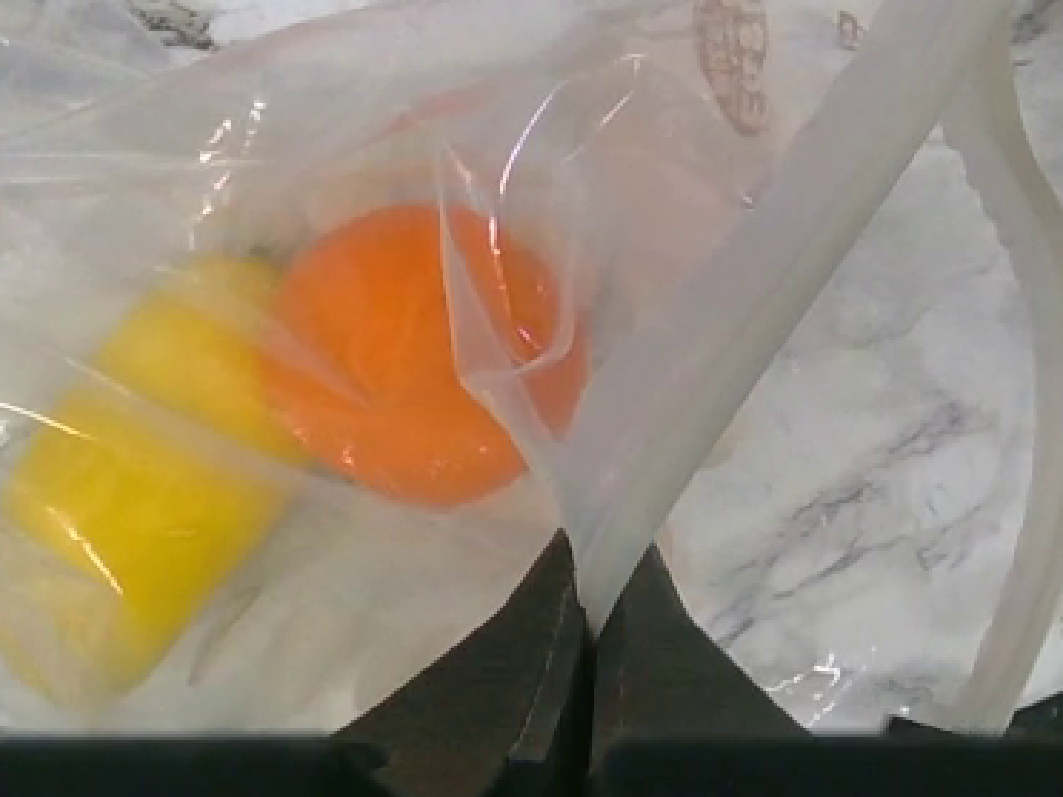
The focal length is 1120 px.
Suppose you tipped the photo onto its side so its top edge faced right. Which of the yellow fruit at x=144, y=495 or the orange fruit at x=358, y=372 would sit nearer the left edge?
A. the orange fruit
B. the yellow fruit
B
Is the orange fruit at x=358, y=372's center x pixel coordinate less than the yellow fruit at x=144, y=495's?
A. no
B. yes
A
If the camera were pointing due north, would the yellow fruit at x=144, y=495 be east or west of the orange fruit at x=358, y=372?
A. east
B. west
B
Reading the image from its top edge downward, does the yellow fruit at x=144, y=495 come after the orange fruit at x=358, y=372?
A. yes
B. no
A
